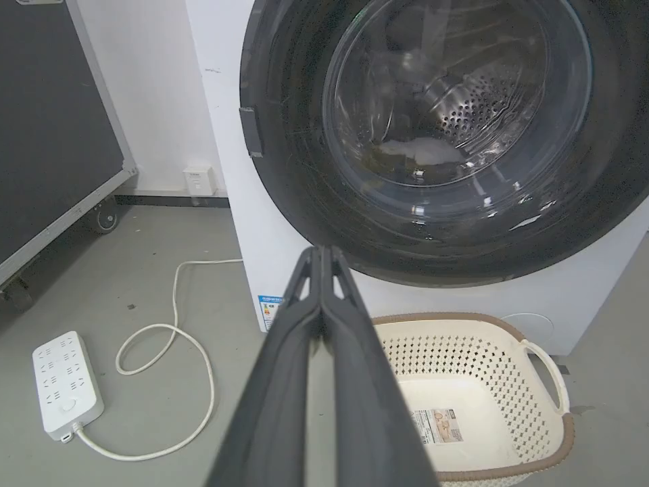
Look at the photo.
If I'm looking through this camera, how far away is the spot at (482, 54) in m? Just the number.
0.375
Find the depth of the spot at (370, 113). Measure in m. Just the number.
0.440
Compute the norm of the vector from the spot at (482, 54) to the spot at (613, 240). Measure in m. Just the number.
0.326
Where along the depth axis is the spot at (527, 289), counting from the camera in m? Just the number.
0.533
